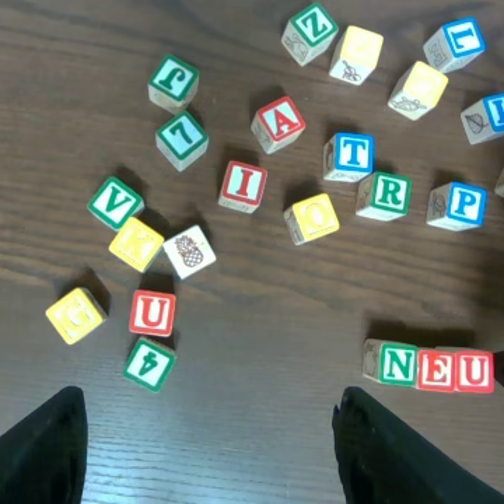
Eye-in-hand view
**What's the grasp width for the yellow-faced cube near column 137, row 242?
1. 10.0 cm
2. 3.1 cm
3. 5.6 cm
4. 17.9 cm**
2

**Q: distance between the K-sided block near column 458, row 200 and the yellow-faced cube near column 137, row 242?
1. 37.4 cm
2. 55.7 cm
3. 82.9 cm
4. 25.1 cm**
4

**So how far away from us is the yellow-faced cube near column 137, row 242 in this picture?
1. 15.6 cm
2. 70.7 cm
3. 33.2 cm
4. 150.8 cm**
3

